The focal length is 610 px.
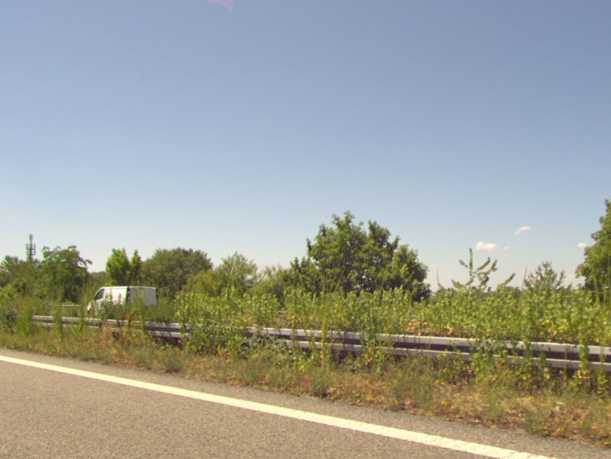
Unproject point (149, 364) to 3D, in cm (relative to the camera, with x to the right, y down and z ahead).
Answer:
(-287, 244, 1140)

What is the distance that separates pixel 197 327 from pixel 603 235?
24.4 meters

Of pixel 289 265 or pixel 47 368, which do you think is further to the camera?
pixel 289 265

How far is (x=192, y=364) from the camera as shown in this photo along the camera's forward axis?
11291 mm

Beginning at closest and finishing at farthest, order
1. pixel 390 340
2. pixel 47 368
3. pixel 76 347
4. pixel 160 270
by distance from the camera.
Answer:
1. pixel 390 340
2. pixel 47 368
3. pixel 76 347
4. pixel 160 270

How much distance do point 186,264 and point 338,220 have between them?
66.9 feet

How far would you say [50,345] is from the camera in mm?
14661

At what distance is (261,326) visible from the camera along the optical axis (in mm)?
10981

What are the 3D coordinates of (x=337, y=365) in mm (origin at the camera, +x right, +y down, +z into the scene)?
(533, 2173, 9904)

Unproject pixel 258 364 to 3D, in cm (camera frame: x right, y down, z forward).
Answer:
(-84, 236, 1093)

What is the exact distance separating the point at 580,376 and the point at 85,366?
29.1ft

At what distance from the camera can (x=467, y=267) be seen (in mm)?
36390

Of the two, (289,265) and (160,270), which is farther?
(160,270)

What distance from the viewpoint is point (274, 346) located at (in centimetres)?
1056

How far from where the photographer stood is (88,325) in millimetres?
15175

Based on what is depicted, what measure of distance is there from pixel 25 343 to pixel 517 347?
41.1 ft

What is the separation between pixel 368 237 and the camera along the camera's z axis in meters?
45.3

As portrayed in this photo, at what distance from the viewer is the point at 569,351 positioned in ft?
23.5

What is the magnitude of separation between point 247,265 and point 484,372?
45593 mm

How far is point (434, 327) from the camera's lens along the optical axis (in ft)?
30.0

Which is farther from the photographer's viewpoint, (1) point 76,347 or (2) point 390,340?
(1) point 76,347

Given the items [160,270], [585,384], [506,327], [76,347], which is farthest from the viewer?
[160,270]

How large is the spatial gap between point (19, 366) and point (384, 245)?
35.9 meters
